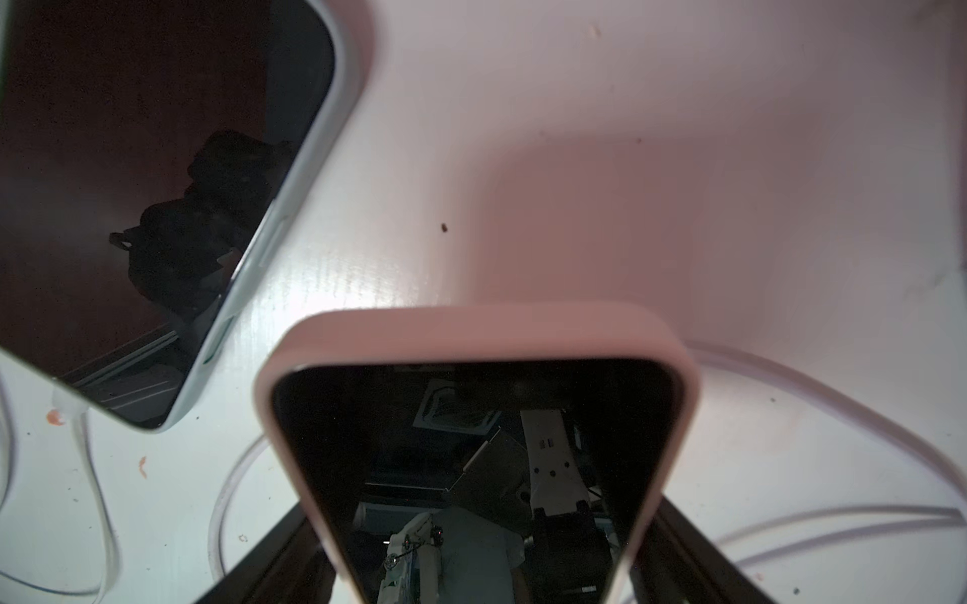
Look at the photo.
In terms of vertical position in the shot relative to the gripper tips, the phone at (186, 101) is further up.
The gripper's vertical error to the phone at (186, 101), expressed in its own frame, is 90 millimetres up.
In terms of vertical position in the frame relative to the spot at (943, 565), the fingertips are further up.
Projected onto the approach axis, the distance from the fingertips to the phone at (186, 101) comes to 33 millimetres.
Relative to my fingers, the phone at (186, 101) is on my left.
